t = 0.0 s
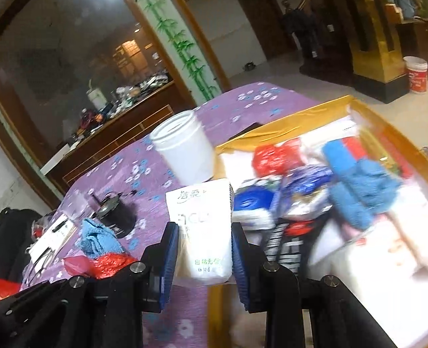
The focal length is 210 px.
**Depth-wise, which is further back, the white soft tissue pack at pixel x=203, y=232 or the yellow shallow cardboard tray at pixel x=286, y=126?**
The yellow shallow cardboard tray

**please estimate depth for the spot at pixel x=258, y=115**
44.0cm

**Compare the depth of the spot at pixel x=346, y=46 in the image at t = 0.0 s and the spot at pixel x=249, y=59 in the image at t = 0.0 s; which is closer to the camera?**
The spot at pixel x=346, y=46 in the image at t = 0.0 s

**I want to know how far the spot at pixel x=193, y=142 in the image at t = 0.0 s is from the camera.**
30.9cm

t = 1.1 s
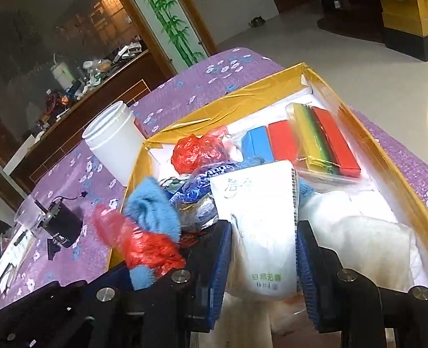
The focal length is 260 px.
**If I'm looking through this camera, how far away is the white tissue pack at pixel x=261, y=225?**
11.5cm

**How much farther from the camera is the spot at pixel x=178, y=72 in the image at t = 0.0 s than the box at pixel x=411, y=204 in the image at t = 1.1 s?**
110.6cm

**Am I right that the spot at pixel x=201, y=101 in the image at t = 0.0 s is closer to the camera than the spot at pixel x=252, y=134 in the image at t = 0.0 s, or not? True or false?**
False

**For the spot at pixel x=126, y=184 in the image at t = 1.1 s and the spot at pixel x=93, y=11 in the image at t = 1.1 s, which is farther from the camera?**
The spot at pixel x=93, y=11 in the image at t = 1.1 s

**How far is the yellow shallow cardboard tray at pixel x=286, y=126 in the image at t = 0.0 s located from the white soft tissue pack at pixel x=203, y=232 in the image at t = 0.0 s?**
22.8cm

